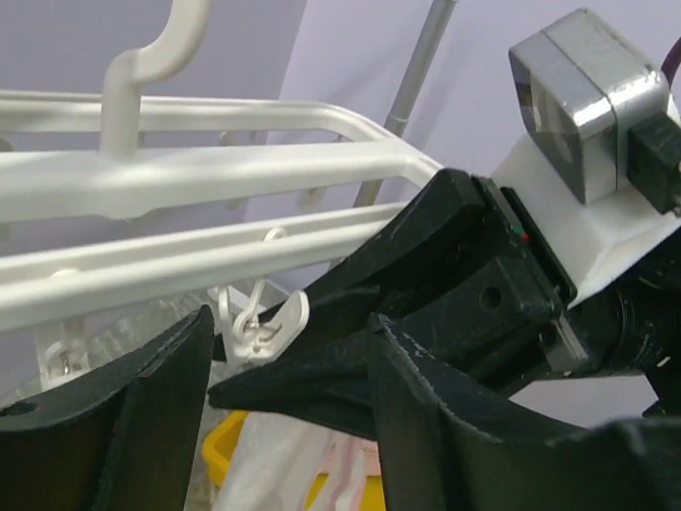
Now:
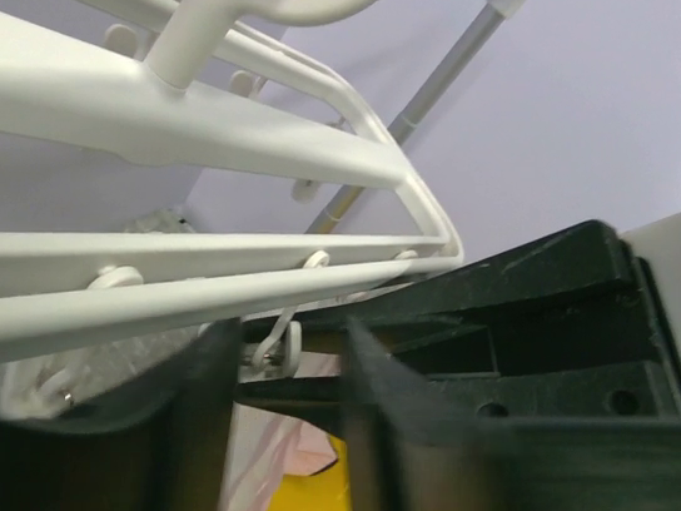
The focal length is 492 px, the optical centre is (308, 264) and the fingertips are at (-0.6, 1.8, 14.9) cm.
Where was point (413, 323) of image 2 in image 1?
[335, 301]
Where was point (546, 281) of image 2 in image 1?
[421, 230]
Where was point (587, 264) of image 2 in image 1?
[444, 203]
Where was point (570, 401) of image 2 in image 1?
[457, 314]
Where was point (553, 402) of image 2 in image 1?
[446, 320]
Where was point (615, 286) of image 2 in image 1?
[474, 212]
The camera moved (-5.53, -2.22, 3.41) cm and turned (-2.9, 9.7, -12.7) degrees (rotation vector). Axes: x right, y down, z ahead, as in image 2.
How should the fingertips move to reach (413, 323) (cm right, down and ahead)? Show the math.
In image 1: (335, 301)
Lens distortion: small
Without the rotation = (335, 301) rotated by (2.9, -9.7, 12.7) degrees = (246, 272)
Parallax in x = 246 − 413 = -167 px
Pixels from centre = 246 − 308 = -62 px
Depth = (focal length × move right − pixels from centre × move ahead) ÷ parallax = (492 × (-5.53) − (-62) × 3.41) ÷ (-167) = (-2720.76 − (-211.42)) ÷ (-167) = -2509.34 ÷ (-167) = 15.0 cm
Right of the camera = (x − centre x) × depth ÷ focal length = (413 − 308) × 15.0 ÷ 492 = 3.2 cm
Down from the camera = (y − centre y) × depth ÷ focal length = (323 − 264) × 15.0 ÷ 492 = 1.8 cm
From the fingertips = (right, down, depth) − fingertips = (3.2, 1.8, 15.0) − (-0.6, 1.8, 14.9) = (3.8, 0.0, 0.1) cm
Between the fingers? maybe
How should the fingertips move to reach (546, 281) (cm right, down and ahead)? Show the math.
In image 1: (421, 230)
Lens distortion: small
Without the rotation = (421, 230) rotated by (2.9, -9.7, 12.7) degrees = (344, 222)
Parallax in x = 344 − 546 = -202 px
Pixels from centre = 344 − 308 = 36 px
Depth = (focal length × move right − pixels from centre × move ahead) ÷ parallax = (492 × (-5.53) − 36 × 3.41) ÷ (-202) = (-2720.76 − 122.76) ÷ (-202) = -2843.52 ÷ (-202) = 14.1 cm
Right of the camera = (x − centre x) × depth ÷ focal length = (546 − 308) × 14.1 ÷ 492 = 6.8 cm
Down from the camera = (y − centre y) × depth ÷ focal length = (281 − 264) × 14.1 ÷ 492 = 0.5 cm
From the fingertips = (right, down, depth) − fingertips = (6.8, 0.5, 14.1) − (-0.6, 1.8, 14.9) = (7.4, -1.3, -0.8) cm
Between the fingers? no
